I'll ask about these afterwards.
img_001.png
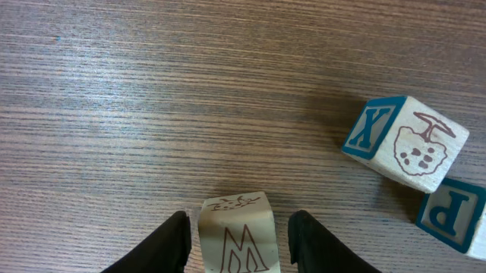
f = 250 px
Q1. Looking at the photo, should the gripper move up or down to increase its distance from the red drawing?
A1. down

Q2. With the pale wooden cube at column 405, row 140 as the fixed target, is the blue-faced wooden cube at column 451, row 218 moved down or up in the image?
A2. up

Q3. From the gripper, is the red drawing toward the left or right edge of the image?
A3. right

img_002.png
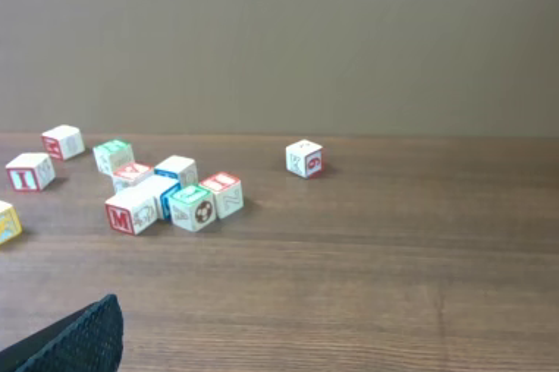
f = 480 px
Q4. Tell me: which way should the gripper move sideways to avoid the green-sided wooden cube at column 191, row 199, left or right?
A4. right

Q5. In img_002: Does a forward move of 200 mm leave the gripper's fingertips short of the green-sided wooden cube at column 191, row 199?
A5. yes

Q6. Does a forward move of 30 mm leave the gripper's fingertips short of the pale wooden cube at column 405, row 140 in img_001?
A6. no

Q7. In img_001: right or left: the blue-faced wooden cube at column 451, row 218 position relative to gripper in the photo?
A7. right

